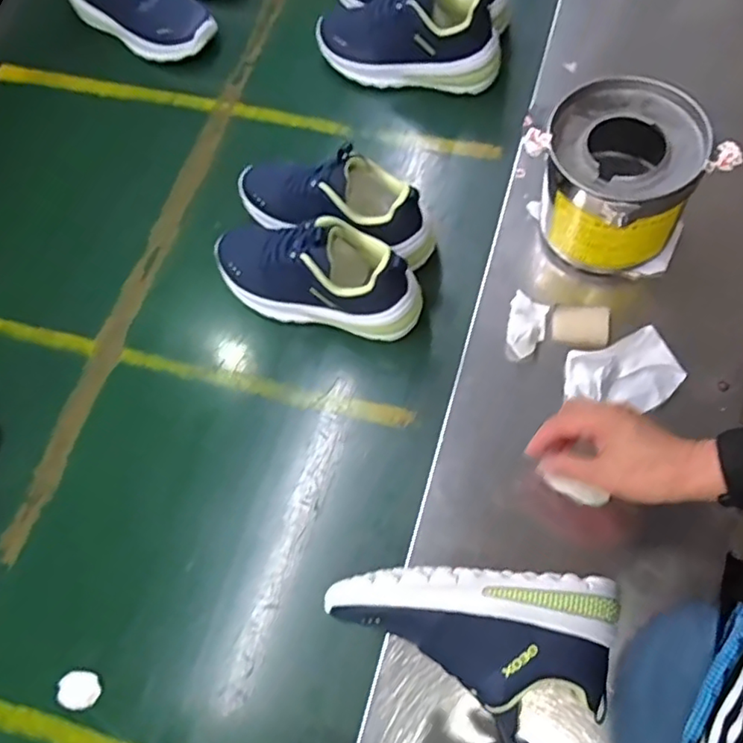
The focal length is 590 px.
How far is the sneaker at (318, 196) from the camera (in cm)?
62.2
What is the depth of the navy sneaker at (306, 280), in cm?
58.6
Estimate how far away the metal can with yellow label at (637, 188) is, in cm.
58.0
